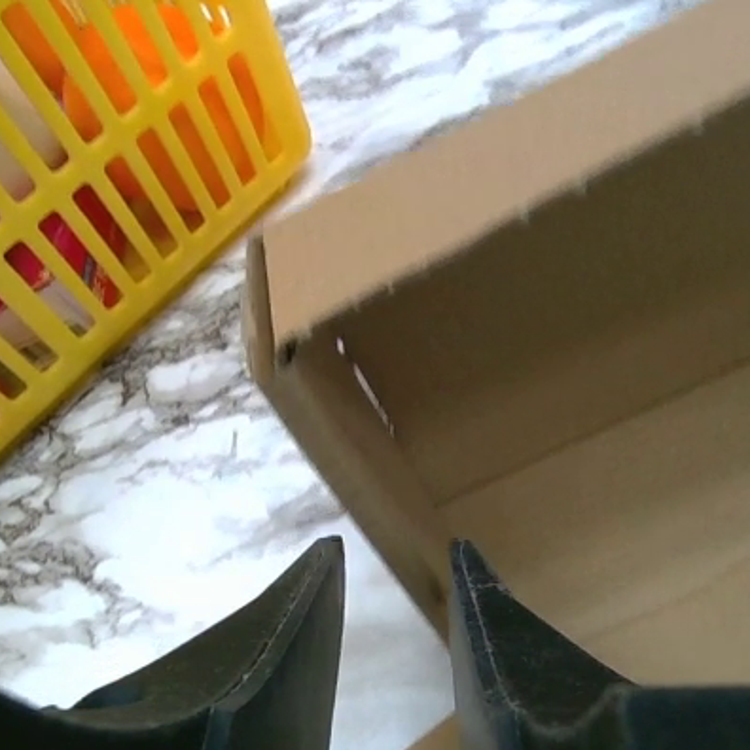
Please tell me the depth of the box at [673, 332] as seen from the camera. Round it. Write numbers in words.
seventeen centimetres
Which side would I find the box on relative to my fingers, left or right?
right
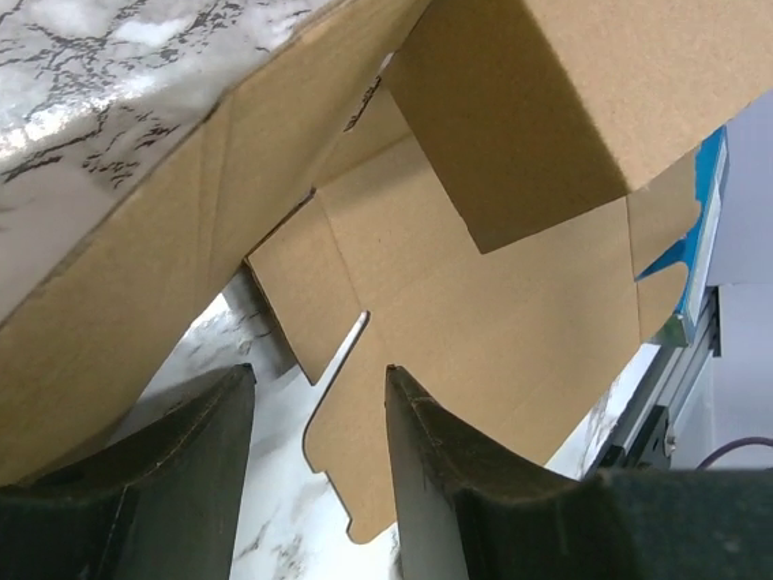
Please tell me the depth of the cardboard at [574, 82] as seen from the camera. Round it. Write numbers in words.
eight centimetres
Which side would I find the cardboard at [574, 82] on relative to my fingers, left or right?
right
